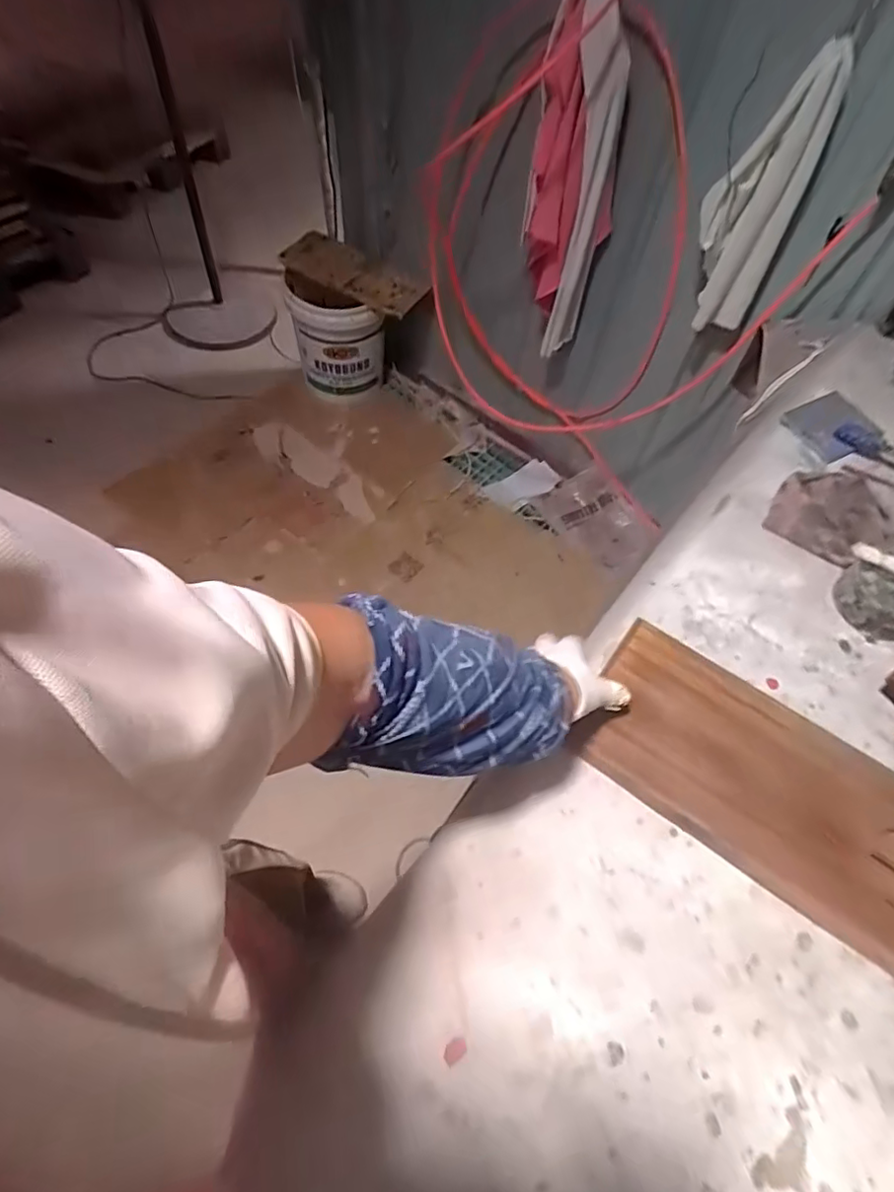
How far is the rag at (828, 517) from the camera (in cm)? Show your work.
Edge pixels: (763, 520), (893, 520)
True span ≈ 17.3 cm
Apparent span = 893 - 763 = 130 px
Focal length ≈ 580 px
Depth = focal length × true span / apparent span = 580 × 17.3 / 130 = 77.2 cm
